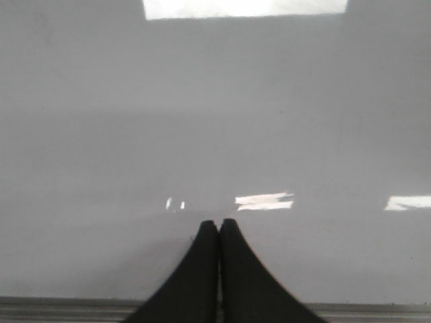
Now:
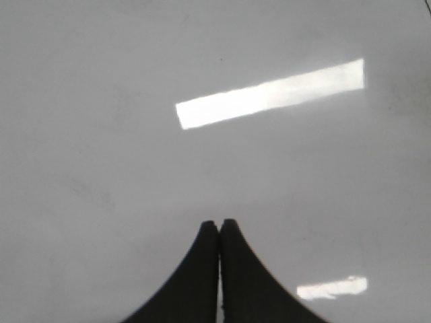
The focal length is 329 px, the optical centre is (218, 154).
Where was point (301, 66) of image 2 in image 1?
out of view
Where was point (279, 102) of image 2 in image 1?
out of view
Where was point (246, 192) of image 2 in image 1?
[223, 48]
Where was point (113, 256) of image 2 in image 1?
[46, 96]
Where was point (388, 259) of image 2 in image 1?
[363, 146]
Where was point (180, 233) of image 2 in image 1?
[135, 82]
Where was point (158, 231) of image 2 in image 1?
[107, 76]
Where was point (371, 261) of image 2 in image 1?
[345, 146]
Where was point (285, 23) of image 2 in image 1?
out of view
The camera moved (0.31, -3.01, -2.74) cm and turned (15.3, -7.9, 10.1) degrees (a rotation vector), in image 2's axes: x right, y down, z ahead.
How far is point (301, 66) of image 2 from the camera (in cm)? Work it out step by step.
Match in image 1: out of view, so can't triangulate
Depth ~ 20.2 cm
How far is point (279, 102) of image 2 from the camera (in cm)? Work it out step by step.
Match in image 1: out of view, so can't triangulate
Depth ~ 19.7 cm
